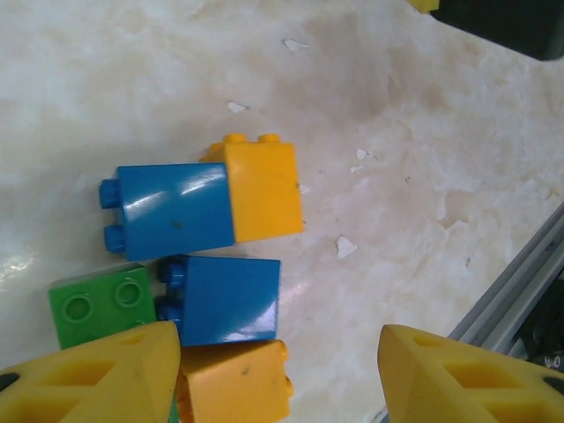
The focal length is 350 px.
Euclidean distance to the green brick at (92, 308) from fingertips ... 2.6 in
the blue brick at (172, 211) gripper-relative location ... left: 1.5 in, up: 0.8 in and forward: 1.5 in
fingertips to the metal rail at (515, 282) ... 11.1 in
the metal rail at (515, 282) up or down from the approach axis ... down
